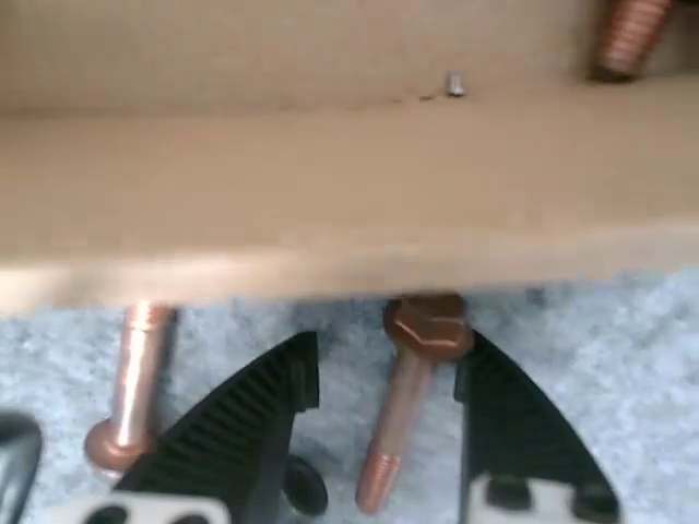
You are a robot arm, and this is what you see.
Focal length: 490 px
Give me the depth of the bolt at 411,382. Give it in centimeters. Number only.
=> 12.1
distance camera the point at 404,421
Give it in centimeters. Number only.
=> 12.6
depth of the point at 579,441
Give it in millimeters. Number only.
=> 85
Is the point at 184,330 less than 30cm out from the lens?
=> yes
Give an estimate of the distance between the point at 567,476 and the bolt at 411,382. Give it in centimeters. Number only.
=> 4.8
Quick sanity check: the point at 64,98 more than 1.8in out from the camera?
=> yes
